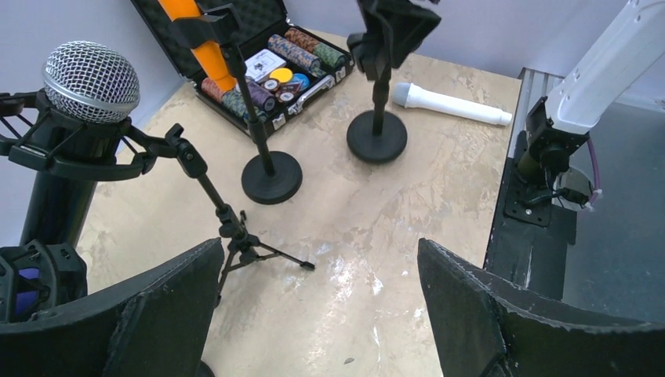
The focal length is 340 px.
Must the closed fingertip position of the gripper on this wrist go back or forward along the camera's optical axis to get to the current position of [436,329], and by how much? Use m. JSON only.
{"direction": "back", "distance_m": 0.027}

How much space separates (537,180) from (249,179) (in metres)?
0.493

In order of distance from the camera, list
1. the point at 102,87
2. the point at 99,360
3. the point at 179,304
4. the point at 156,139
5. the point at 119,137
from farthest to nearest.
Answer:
the point at 156,139 → the point at 119,137 → the point at 102,87 → the point at 179,304 → the point at 99,360

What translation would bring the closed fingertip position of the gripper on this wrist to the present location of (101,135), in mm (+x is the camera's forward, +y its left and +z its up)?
(70, 147, 61)

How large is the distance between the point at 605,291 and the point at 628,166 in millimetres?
262

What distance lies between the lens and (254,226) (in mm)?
567

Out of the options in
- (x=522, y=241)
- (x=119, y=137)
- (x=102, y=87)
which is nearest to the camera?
(x=102, y=87)

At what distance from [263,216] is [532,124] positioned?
1.491ft

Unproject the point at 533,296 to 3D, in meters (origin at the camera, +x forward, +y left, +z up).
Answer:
(0.086, -0.051, -0.027)

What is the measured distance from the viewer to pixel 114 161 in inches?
9.54

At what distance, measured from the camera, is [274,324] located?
0.483 metres

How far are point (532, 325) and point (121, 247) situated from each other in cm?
63.2

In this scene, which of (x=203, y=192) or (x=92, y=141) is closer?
(x=92, y=141)

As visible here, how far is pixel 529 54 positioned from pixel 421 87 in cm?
24.3

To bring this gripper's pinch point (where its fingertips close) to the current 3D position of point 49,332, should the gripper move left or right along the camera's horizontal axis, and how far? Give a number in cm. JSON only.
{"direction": "left", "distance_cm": 4.2}

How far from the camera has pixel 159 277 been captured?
3.80 inches

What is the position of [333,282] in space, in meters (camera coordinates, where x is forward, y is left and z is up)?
(0.513, 0.006, -0.138)

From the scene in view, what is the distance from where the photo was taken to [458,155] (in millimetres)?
636

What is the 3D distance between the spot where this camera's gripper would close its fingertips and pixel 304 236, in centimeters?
41.2

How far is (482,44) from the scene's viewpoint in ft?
2.457

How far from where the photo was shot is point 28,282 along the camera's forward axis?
21.5 centimetres

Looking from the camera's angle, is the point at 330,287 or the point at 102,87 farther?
the point at 330,287

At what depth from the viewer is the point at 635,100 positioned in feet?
2.244

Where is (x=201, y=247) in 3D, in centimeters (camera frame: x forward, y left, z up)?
(12.6, 5.1, -2.1)

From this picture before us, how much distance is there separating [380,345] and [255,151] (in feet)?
1.342

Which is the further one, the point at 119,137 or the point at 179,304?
the point at 119,137

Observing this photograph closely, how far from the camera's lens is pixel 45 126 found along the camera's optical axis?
201 millimetres
